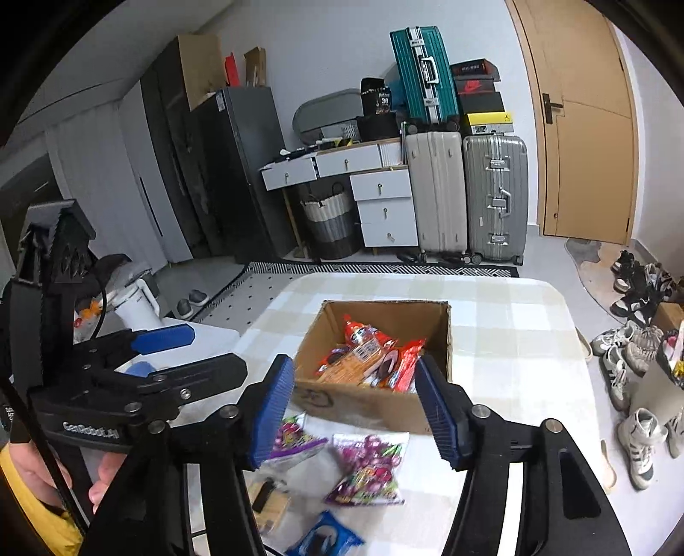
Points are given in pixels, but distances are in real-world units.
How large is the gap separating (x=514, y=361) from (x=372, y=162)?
1271mm

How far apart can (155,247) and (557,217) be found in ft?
13.08

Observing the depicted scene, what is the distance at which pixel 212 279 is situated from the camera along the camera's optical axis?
2.01 meters

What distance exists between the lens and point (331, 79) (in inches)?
53.42

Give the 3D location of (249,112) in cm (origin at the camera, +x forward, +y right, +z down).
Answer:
(137.9, -72.7, -126.6)

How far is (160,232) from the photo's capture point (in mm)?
2337

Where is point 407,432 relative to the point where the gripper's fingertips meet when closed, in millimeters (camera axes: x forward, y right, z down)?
(154, 64, 130)

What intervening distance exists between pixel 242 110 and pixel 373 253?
54.06 inches

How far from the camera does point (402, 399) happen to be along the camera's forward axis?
9.65 inches

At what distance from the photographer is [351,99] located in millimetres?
1363

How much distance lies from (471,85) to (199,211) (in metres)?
2.28

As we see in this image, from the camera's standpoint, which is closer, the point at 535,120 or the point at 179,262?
the point at 535,120

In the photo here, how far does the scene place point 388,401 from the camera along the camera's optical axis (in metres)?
0.25

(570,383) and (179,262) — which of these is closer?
(570,383)

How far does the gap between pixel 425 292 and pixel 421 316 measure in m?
0.18

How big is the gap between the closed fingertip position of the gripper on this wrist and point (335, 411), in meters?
0.20

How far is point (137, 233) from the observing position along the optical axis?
2.22 meters

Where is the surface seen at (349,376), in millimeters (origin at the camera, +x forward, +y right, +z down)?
(309, -5, 98)

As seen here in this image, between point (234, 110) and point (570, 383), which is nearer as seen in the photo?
point (570, 383)

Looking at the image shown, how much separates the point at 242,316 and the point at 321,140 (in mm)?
1205

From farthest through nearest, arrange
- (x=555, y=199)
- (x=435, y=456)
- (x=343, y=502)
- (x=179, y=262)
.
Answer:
(x=179, y=262)
(x=555, y=199)
(x=435, y=456)
(x=343, y=502)

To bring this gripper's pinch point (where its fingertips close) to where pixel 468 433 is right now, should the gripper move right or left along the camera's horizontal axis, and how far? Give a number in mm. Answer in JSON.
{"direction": "right", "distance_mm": 29}

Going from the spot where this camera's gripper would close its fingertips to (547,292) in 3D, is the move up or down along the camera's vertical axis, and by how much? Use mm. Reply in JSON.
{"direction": "up", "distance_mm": 43}

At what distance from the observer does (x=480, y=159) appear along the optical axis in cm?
105.4

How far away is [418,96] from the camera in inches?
40.20

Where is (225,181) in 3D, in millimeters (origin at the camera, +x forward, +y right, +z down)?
(1620, -937, -834)

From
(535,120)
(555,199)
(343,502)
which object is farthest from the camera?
(555,199)
